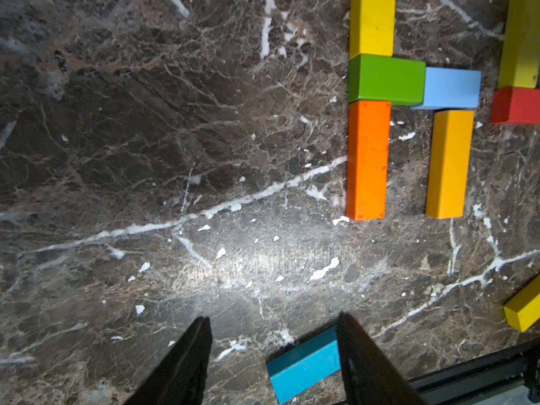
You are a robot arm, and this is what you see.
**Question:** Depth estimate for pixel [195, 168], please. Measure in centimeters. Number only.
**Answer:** 16.3

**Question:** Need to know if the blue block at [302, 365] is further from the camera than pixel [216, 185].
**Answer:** Yes.

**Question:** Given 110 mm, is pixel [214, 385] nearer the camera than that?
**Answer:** No.

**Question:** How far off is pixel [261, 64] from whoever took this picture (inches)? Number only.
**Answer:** 6.4

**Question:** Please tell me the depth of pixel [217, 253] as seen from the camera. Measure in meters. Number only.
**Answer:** 0.177

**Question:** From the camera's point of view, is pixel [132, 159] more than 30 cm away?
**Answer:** No.

